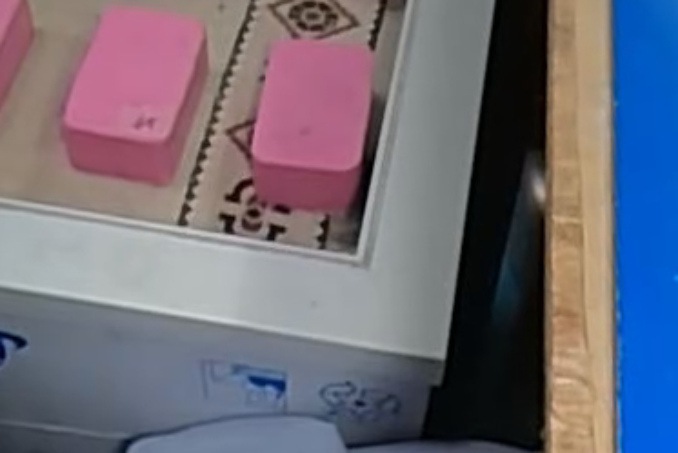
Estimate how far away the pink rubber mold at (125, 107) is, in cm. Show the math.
Edge pixels: (156, 9), (107, 176)
Real size ~ 7.5 cm
Size in the image = sqrt((156 - 107)**2 + (176 - 9)**2) = 174 px
Focal length ~ 1210 px
Depth = focal length * real size / size in the image = 1210 * 7.5 / 174 = 52.2 cm
